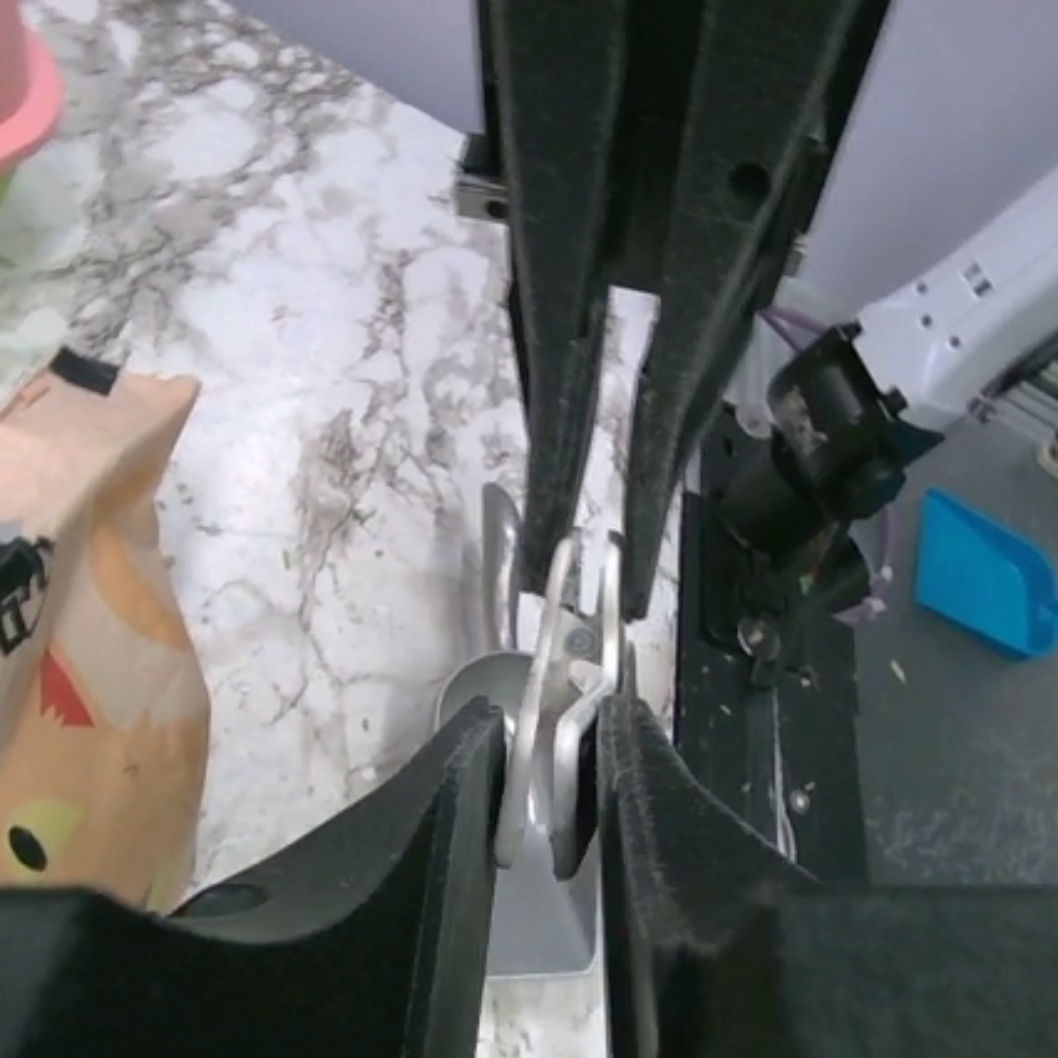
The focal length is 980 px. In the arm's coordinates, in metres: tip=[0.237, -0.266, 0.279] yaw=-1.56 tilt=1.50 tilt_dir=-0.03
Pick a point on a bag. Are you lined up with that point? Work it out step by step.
Bag: at (1, 721)
Where the gripper would land if lowered vertically: (231, 1045)
Offset right in the image ≈ -0.088 m
Offset up in the image ≈ 0.043 m
Image right, in the arm's axes = (cos(yaw), sin(yaw)) = (cos(-1.56), sin(-1.56)) = (0.011, -1.000)
Image up, in the arm's axes = (-sin(yaw), cos(yaw)) = (1.000, 0.011)
Move = offset right * image right + offset up * image up = -0.088 * (0.011, -1.000) + 0.043 * (1.000, 0.011) = (0.042, 0.088) m
Goal = tip + move = (0.237, -0.266) + (0.042, 0.088) = (0.279, -0.178) m
Length of the move = sqrt(0.042^2 + 0.088^2) = 0.098 m
Lined up (within 0.02 m)? 0.098 >= 0.02, so no
